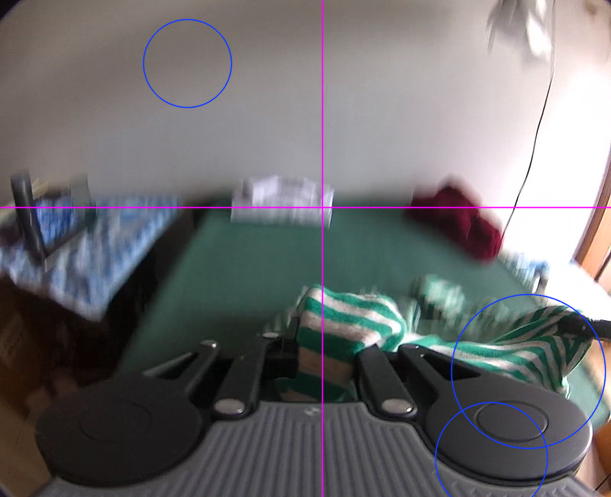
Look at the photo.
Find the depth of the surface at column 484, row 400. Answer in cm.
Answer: 5.6 cm
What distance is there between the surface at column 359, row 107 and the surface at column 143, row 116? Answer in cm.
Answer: 63.5 cm
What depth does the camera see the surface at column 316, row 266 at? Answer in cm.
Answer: 53.7 cm
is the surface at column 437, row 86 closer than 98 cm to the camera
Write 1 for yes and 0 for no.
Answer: 1
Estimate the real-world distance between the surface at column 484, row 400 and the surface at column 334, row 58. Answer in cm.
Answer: 79.9 cm
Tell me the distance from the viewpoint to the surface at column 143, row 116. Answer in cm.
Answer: 65.6 cm
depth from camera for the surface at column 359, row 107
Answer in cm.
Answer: 70.4 cm
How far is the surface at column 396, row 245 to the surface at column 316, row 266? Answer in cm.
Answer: 22.1 cm
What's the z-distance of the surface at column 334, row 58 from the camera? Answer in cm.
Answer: 62.3 cm
